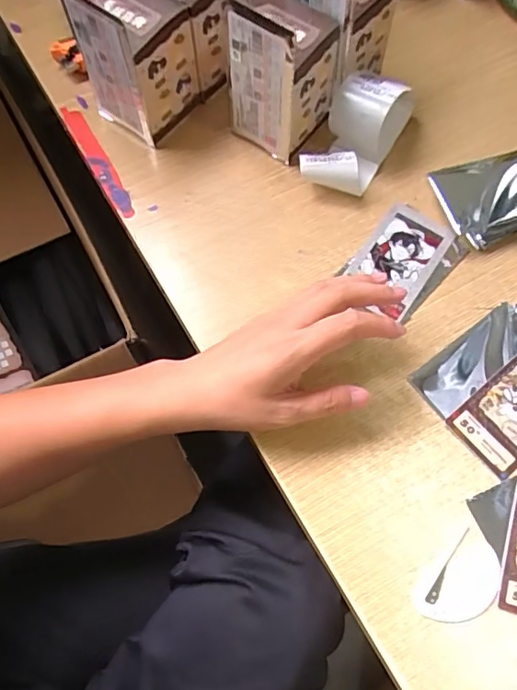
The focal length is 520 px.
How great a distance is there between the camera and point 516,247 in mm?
498

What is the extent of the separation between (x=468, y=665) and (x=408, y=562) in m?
0.081

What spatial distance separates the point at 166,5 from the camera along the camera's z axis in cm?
50.7

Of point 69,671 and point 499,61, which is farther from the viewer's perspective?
point 499,61

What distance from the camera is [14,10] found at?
68.7 centimetres

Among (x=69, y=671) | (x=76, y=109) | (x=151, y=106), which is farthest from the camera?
(x=76, y=109)

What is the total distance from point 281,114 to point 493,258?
0.229 m

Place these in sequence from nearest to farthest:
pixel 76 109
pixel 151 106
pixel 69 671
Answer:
pixel 69 671, pixel 151 106, pixel 76 109

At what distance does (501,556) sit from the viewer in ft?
1.192

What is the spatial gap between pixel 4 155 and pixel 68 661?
2.760 ft

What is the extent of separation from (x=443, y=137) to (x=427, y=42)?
0.134 metres

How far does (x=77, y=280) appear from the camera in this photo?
0.950 m

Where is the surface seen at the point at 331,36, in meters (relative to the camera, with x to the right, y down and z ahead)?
(0.063, -0.242, 0.485)

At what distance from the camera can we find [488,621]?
0.342 m

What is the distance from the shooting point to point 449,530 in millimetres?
375

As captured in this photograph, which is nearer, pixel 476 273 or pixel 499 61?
pixel 476 273

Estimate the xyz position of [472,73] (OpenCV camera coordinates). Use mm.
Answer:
(232, -274, 612)

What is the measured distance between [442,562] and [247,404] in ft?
0.621

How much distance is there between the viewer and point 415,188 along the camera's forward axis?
53.0 cm

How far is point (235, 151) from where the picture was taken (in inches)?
21.94

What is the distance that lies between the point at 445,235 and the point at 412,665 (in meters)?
0.372

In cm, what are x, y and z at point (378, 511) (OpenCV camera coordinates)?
(9.5, 13.5, 38.3)
